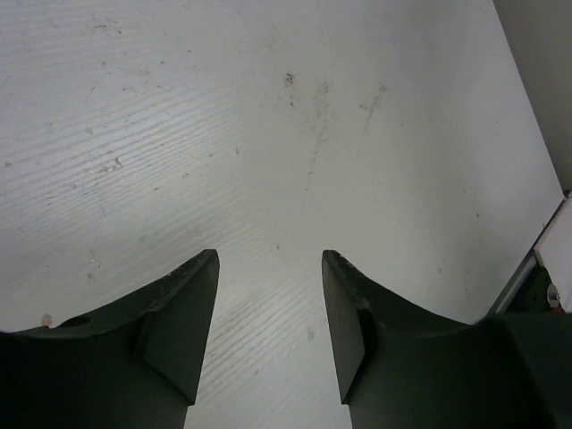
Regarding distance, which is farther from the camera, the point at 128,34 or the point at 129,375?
the point at 128,34

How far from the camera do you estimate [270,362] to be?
205 mm

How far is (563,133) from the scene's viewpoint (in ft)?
1.624

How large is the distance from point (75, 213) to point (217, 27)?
0.140 metres

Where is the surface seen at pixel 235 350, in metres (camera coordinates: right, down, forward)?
(-0.025, 0.073, 0.194)

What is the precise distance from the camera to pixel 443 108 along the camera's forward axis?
0.343m

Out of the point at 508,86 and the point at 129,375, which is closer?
the point at 129,375

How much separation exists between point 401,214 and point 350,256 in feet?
0.226

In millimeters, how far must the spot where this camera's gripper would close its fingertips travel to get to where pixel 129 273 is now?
72

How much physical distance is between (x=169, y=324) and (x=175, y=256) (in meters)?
0.097

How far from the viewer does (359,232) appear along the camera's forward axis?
258 millimetres

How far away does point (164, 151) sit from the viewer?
18.6cm

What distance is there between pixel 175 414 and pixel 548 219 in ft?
1.694

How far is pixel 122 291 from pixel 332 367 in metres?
0.141

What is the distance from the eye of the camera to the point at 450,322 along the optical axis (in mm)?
72

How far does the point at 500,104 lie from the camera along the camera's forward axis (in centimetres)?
41.4

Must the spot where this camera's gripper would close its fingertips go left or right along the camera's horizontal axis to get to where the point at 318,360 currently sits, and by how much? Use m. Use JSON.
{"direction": "right", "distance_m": 0.030}

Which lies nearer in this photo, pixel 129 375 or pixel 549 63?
pixel 129 375

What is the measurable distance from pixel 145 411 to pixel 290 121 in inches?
7.74

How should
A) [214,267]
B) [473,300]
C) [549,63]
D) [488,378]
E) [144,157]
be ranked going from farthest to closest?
[549,63], [473,300], [144,157], [214,267], [488,378]

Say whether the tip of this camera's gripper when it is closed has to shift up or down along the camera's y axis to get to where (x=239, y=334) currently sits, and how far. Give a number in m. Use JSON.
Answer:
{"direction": "down", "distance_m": 0.048}

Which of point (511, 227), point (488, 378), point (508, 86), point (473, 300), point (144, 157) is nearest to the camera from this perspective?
point (488, 378)

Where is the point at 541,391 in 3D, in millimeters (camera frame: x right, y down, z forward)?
(23, 15, 30)

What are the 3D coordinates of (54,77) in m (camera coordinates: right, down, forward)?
(-0.106, -0.067, 0.163)

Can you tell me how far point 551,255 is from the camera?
0.424 metres

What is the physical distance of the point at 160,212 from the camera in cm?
18.1

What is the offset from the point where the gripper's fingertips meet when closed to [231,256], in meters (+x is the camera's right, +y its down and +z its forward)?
(-0.022, 0.004, 0.051)
